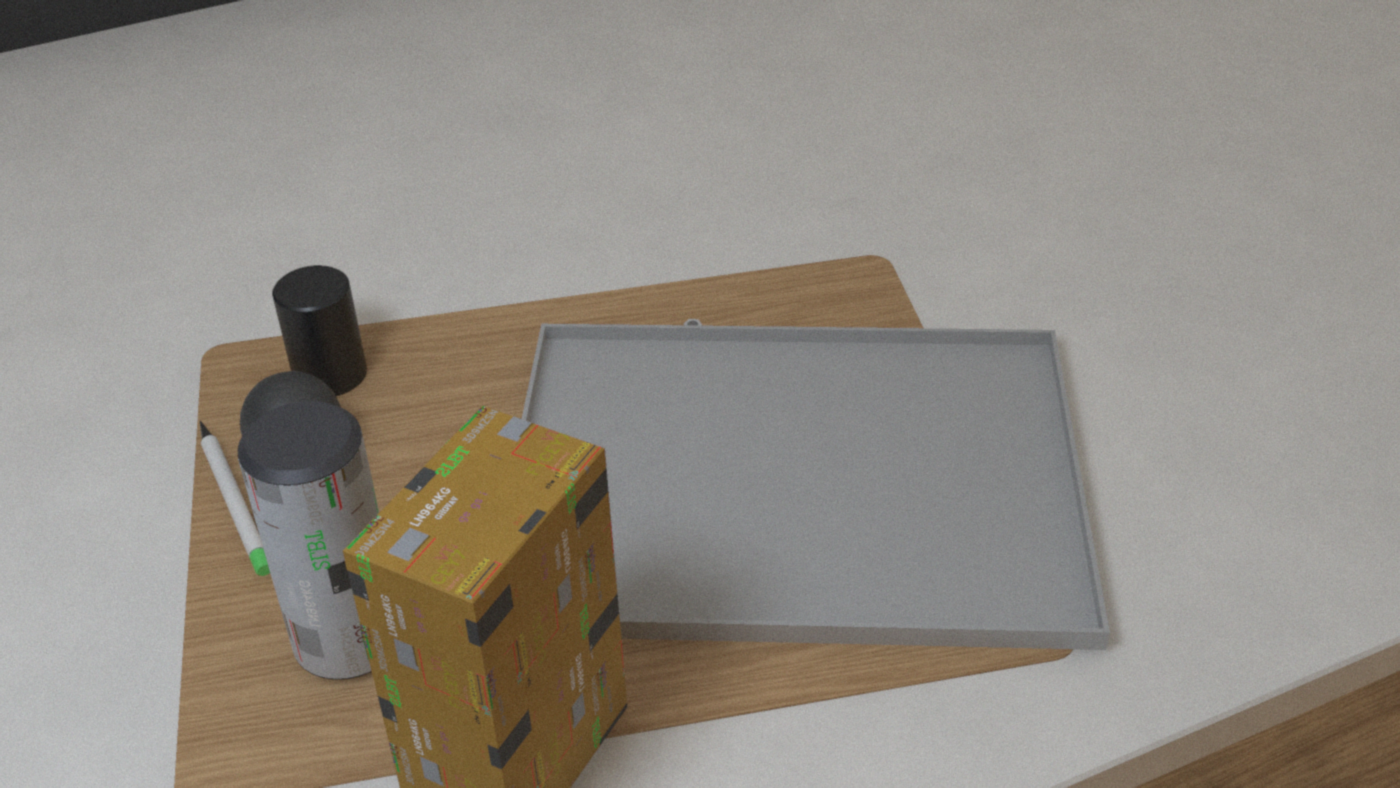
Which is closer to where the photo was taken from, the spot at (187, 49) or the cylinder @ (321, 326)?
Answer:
The cylinder @ (321, 326).
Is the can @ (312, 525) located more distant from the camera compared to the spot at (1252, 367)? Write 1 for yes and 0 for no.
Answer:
0
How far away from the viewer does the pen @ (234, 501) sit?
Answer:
85 centimetres.
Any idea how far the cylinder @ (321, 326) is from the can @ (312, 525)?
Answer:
22 centimetres.
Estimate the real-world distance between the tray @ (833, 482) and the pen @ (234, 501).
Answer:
31 centimetres.
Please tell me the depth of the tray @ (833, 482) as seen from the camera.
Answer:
86 centimetres.
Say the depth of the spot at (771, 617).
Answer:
79 centimetres.
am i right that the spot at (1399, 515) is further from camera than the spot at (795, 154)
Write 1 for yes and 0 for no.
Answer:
0
